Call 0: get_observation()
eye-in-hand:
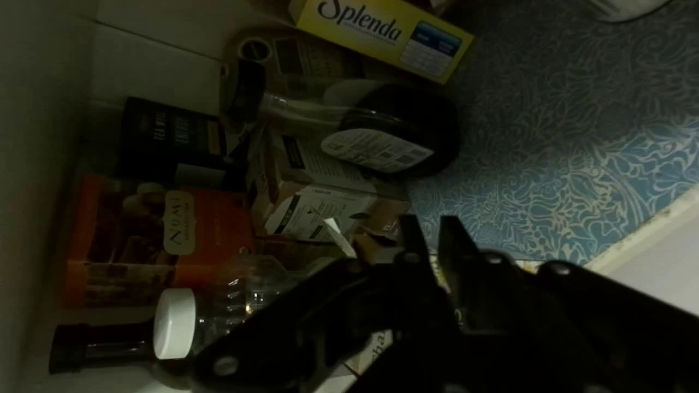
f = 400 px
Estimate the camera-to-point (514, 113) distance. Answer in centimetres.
approx. 29.6 cm
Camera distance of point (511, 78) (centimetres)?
approx. 30.2 cm
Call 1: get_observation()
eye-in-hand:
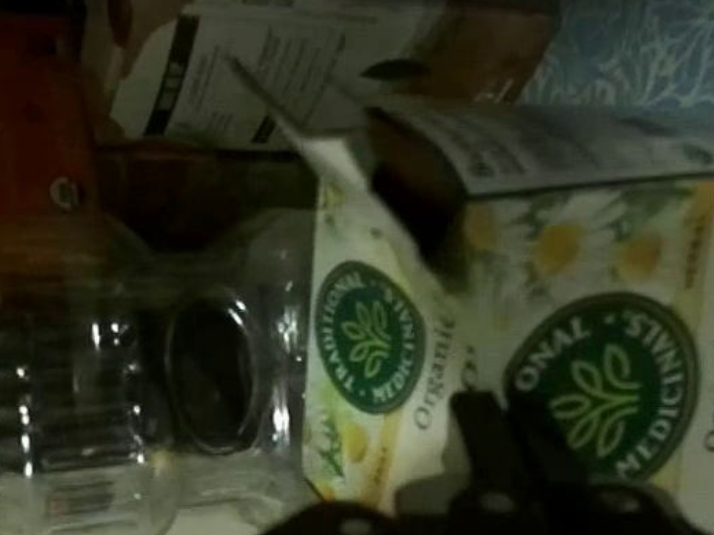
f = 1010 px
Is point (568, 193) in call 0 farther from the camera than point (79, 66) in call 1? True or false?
false
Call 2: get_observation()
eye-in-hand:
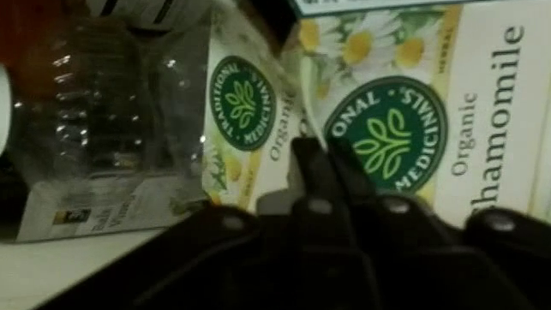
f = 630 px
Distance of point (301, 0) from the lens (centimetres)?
approx. 15.7 cm
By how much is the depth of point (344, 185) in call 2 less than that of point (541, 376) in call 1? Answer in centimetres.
2.4 cm
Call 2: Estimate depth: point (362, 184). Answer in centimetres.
approx. 14.3 cm
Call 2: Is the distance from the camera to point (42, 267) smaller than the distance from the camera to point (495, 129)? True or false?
false
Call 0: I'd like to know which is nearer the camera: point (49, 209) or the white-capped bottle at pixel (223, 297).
the white-capped bottle at pixel (223, 297)
